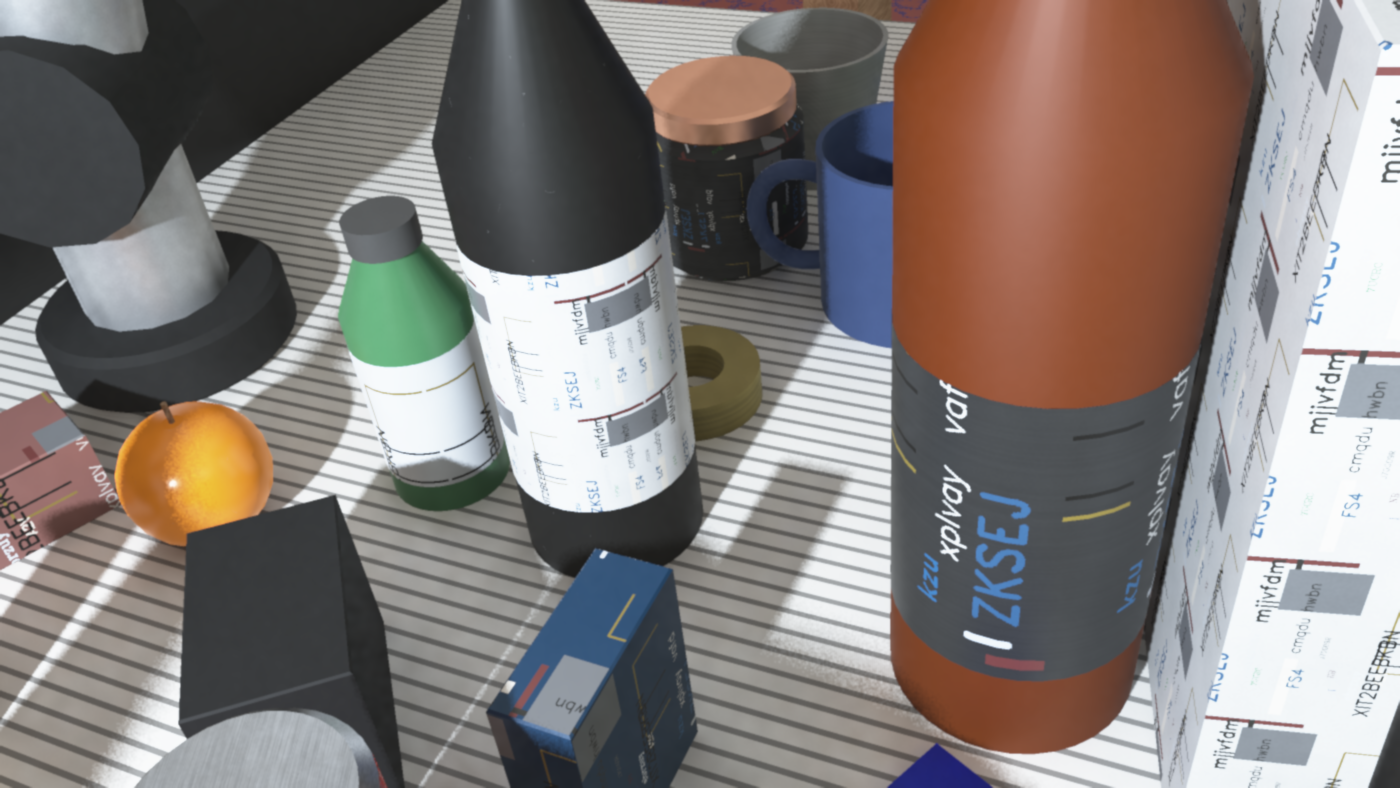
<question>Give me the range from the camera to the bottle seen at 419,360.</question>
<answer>That's 499 mm.</answer>
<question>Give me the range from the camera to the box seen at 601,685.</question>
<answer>That's 359 mm.</answer>
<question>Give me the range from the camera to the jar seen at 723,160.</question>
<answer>That's 619 mm.</answer>
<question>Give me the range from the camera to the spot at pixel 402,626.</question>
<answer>That's 499 mm.</answer>
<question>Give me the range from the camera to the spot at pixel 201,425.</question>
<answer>That's 521 mm.</answer>
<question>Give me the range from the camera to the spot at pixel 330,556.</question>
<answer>That's 431 mm.</answer>
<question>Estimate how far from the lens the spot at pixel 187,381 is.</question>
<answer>Roughly 619 mm.</answer>
